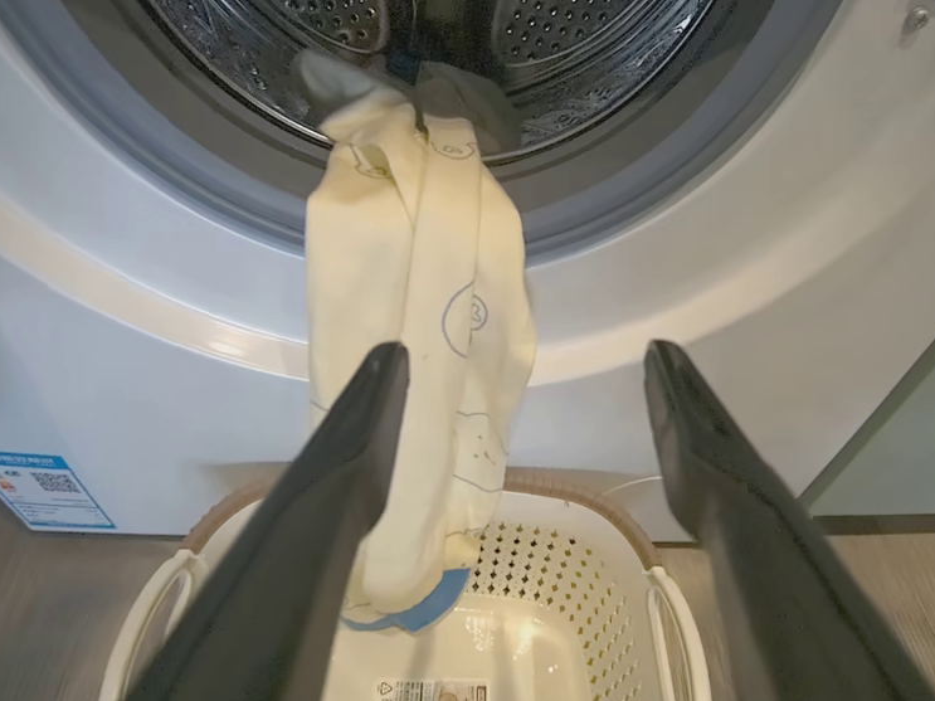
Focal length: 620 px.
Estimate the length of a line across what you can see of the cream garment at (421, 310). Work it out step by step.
Real size ≈ 30.4 cm
Edges: (415, 109), (430, 592)
Size in the image = √((430 − 415)² + (592 − 109)²) = 483 px
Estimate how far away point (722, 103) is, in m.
0.260
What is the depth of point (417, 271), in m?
0.291
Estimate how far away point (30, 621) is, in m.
0.453
